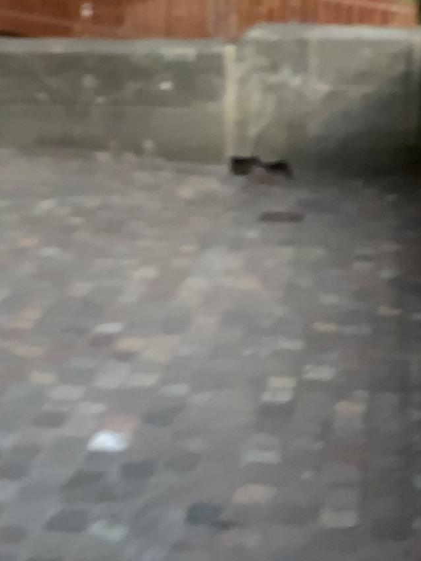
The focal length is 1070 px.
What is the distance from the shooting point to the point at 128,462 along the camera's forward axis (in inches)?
112

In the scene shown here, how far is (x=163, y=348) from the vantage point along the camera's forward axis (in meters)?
3.56

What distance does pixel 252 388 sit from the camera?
328 centimetres

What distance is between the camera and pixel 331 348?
3.57m

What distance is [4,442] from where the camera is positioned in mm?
2927

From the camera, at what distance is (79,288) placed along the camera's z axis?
4.08 m

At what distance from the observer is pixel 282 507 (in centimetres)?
265
